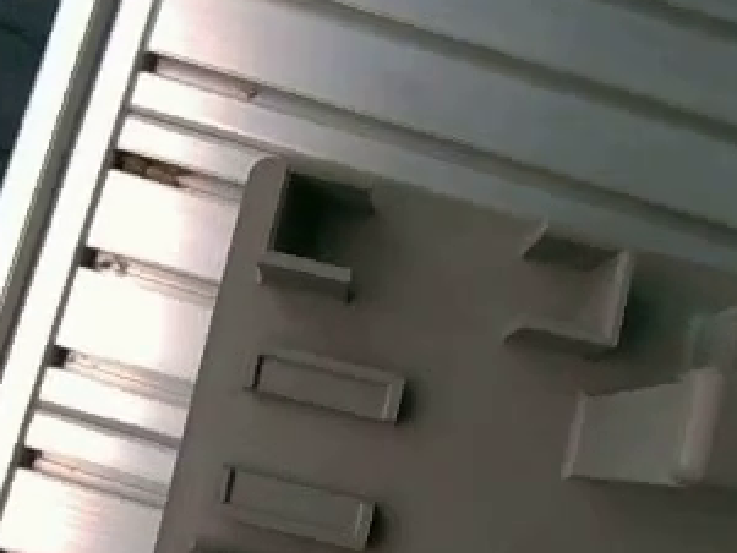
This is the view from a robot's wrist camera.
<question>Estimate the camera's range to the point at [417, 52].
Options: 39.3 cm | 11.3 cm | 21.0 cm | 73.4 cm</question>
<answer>39.3 cm</answer>
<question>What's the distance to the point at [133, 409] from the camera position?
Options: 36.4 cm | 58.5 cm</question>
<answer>36.4 cm</answer>
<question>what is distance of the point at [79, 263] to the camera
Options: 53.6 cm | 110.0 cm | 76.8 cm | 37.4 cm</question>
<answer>37.4 cm</answer>
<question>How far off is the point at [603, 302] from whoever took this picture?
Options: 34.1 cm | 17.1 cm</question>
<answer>34.1 cm</answer>
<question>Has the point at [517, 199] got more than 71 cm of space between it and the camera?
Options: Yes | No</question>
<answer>No</answer>
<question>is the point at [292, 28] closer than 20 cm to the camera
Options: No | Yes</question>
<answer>No</answer>
